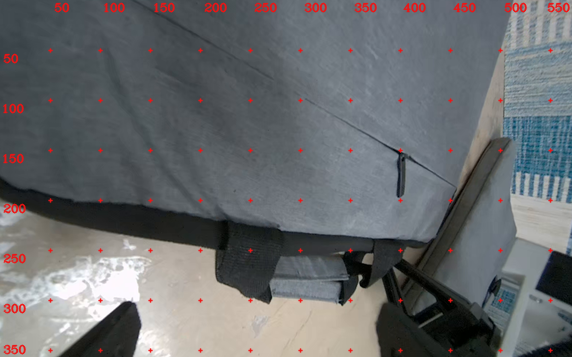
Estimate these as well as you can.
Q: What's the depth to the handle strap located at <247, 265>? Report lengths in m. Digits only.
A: 0.126
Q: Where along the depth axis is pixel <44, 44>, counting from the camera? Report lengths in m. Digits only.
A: 0.069
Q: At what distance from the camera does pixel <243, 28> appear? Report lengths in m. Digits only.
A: 0.102
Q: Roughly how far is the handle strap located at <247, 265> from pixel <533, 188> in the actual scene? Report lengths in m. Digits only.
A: 0.722
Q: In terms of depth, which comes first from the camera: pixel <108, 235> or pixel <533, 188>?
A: pixel <108, 235>
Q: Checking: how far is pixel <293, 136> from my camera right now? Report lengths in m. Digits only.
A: 0.129
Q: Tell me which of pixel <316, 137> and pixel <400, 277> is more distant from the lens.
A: pixel <400, 277>
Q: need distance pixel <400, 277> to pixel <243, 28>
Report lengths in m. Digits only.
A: 0.286
